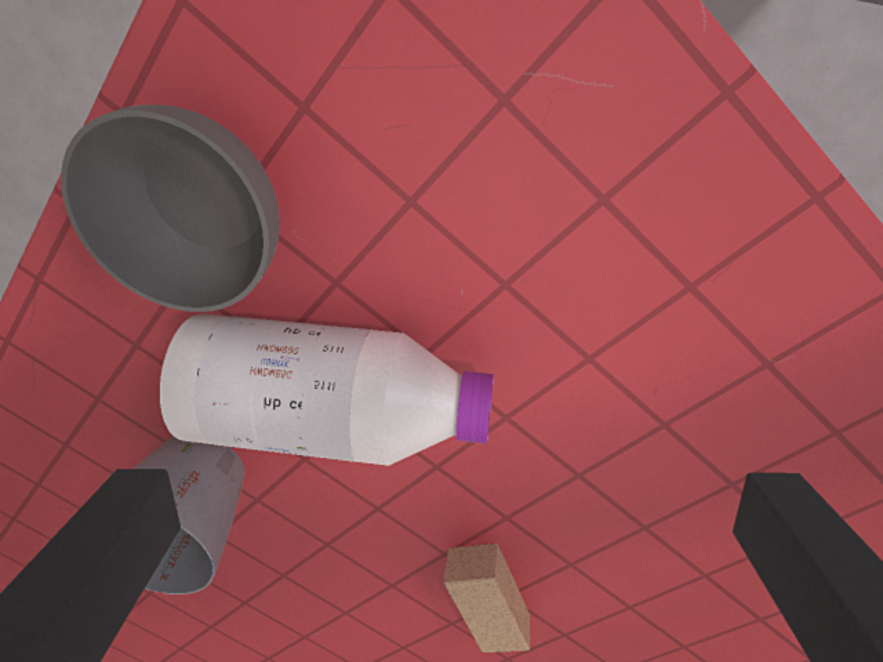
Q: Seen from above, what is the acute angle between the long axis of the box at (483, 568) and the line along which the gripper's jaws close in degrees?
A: 71 deg
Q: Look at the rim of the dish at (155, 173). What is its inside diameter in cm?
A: 7.6 cm
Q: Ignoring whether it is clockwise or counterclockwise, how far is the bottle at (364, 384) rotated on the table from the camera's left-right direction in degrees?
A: 1 deg
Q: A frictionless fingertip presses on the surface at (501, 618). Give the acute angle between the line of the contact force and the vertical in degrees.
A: 0 deg
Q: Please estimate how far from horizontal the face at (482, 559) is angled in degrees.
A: 90 deg
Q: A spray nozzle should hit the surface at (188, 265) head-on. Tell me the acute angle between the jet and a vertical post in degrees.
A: 56 deg
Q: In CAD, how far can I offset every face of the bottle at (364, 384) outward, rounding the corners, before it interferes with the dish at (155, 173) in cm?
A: 0.9 cm
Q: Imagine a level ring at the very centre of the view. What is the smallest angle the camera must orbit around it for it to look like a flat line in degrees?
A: 55 deg
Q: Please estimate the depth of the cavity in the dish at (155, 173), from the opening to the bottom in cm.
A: 3.0 cm
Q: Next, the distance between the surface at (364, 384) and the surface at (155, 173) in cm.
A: 12.4 cm
